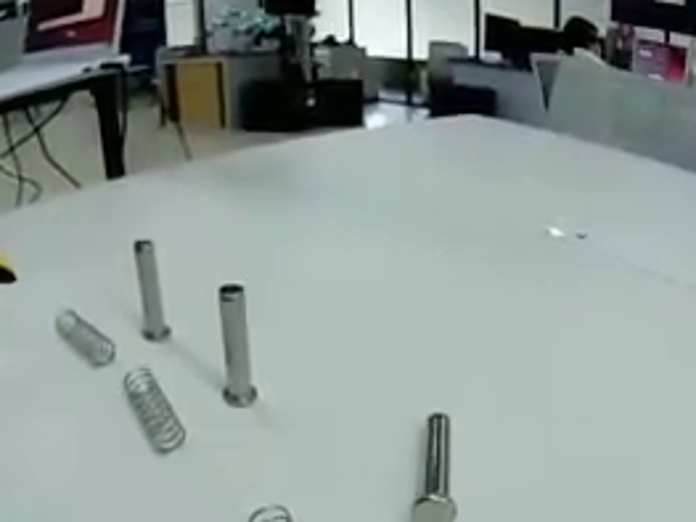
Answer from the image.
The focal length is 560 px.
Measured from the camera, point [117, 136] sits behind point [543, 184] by 21.6 centimeters.
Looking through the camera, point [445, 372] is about 29.4 centimeters away.
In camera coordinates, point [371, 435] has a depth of 24.3 centimeters.
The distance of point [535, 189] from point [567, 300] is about 32.0 centimeters.
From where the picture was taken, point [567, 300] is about 38.6 centimeters away.
